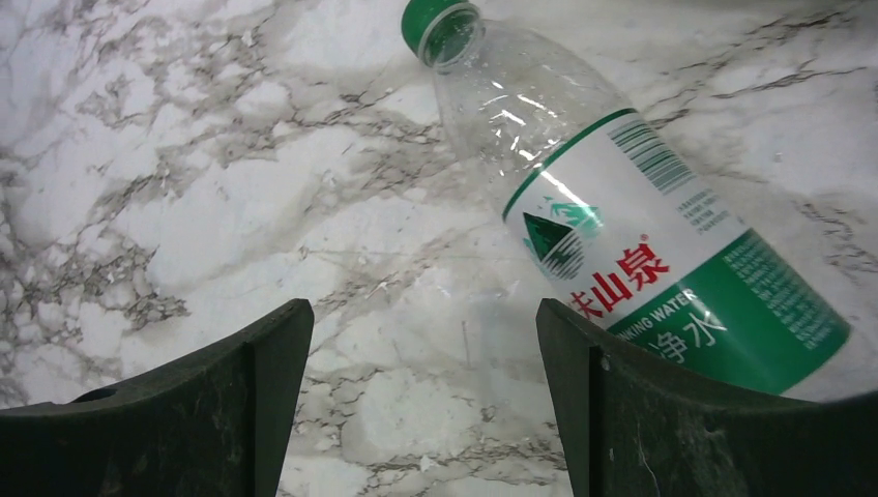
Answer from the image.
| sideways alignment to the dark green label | 9.1cm right. |
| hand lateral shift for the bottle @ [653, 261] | 6.9cm right. |
